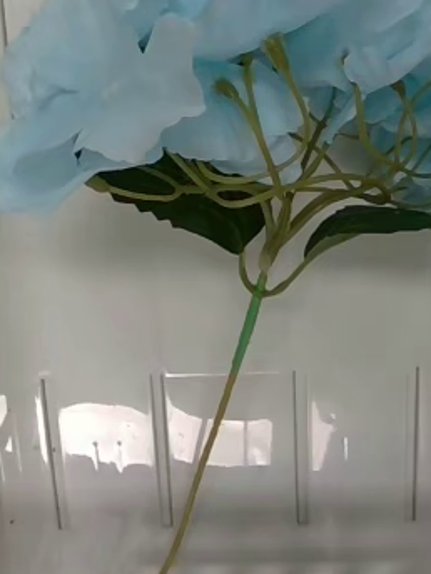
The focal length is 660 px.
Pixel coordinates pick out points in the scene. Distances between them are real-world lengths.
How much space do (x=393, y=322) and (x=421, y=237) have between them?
0.123 ft

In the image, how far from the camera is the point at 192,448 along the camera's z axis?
0.30m

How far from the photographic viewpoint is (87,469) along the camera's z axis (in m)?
0.30

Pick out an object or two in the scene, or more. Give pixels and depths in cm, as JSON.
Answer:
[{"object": "ribbed box floor", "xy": [99, 314], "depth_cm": 27.9}]

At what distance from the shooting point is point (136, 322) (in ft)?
0.92

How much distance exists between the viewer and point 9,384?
0.29 m

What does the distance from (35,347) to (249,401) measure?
9.5cm

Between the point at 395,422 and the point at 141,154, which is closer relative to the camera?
the point at 141,154

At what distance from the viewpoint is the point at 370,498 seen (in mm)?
302

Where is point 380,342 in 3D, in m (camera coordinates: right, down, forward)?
(0.069, 0.023, 0.280)

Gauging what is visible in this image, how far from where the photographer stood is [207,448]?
29.6cm

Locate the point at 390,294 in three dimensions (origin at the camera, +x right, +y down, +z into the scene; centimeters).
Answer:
(7.2, 0.3, 27.3)

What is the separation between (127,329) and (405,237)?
4.75 inches

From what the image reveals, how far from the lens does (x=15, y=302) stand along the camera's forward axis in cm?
27.6

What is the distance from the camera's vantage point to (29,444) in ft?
0.97

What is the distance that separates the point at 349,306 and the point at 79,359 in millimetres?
117

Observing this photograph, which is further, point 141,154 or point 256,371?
point 256,371
